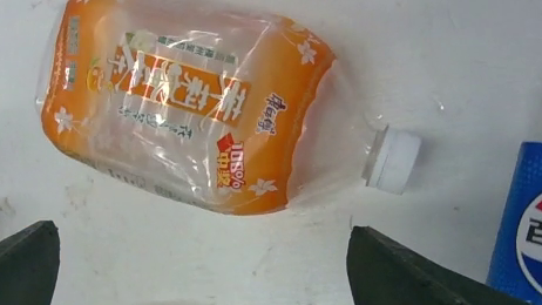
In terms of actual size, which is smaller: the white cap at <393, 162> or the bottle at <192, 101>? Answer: the white cap
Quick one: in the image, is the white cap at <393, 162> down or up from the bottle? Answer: down
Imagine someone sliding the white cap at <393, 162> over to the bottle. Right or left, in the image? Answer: left
